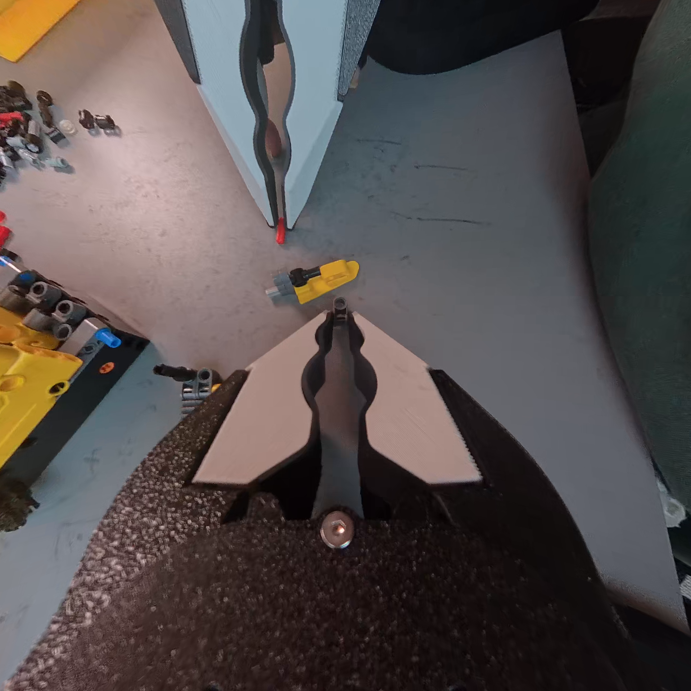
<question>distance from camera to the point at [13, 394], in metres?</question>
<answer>0.103</answer>
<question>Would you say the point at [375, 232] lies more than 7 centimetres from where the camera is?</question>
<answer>yep</answer>
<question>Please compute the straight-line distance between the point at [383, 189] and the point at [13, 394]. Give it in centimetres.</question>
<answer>19.6</answer>
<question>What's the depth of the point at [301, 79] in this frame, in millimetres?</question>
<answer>122</answer>
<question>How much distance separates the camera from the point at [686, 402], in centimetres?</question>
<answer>12.0</answer>
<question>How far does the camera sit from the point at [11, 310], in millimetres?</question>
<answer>124</answer>
